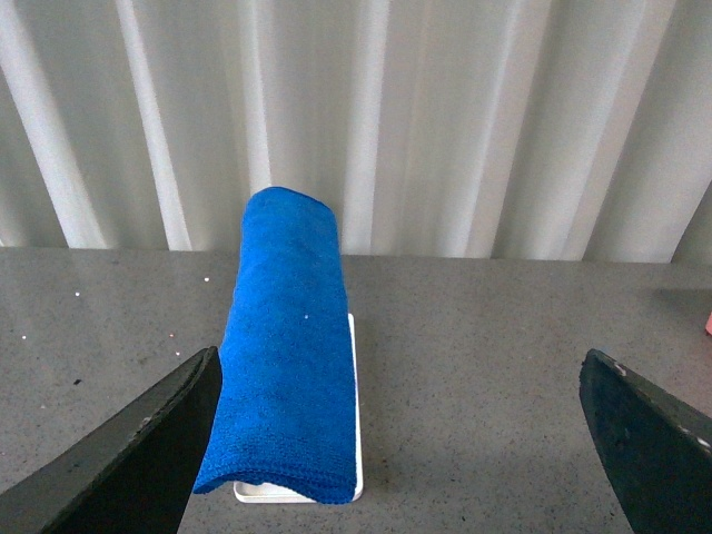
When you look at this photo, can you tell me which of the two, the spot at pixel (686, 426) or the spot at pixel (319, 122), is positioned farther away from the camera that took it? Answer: the spot at pixel (319, 122)
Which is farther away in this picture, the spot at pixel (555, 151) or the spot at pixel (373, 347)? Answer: the spot at pixel (555, 151)
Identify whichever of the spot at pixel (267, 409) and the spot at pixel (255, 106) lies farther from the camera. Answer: the spot at pixel (255, 106)
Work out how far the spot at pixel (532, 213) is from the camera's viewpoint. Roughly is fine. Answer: 717 millimetres
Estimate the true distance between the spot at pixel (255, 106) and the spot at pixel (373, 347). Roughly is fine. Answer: 351 millimetres
